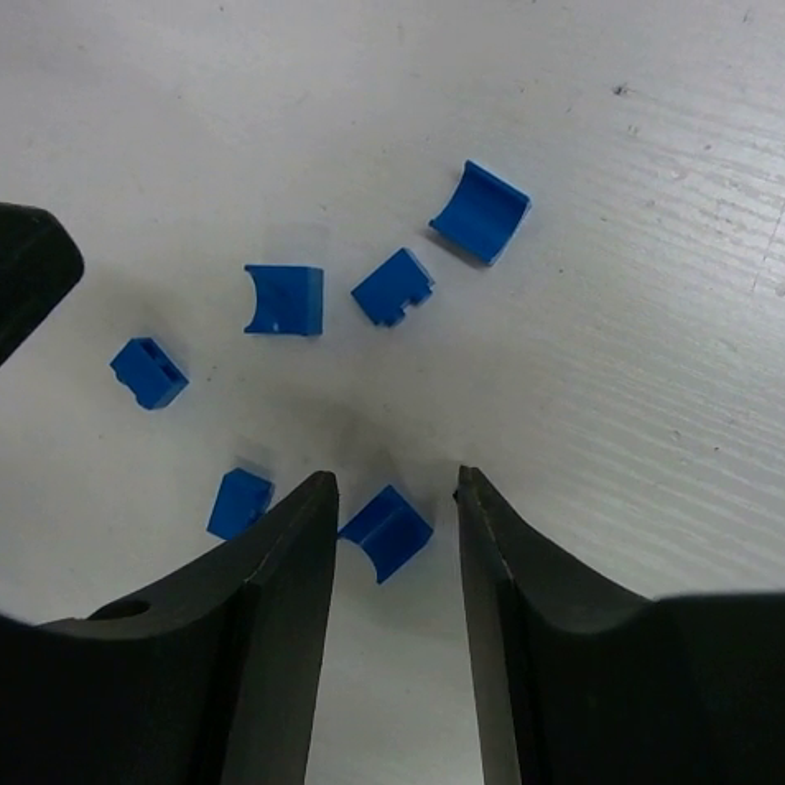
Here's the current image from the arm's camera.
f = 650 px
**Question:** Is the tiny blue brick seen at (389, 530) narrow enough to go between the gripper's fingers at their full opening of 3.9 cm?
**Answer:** Yes

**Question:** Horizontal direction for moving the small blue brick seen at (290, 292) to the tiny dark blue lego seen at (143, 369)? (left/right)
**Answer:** Left

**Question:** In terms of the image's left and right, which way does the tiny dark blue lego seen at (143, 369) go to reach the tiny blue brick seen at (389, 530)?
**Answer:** Right

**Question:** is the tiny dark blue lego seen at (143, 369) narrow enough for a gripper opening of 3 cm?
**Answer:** Yes

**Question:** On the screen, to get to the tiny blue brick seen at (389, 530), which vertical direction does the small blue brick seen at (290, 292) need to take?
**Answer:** Down

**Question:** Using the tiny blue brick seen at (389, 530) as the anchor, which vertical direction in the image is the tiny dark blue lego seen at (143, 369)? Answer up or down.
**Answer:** Up

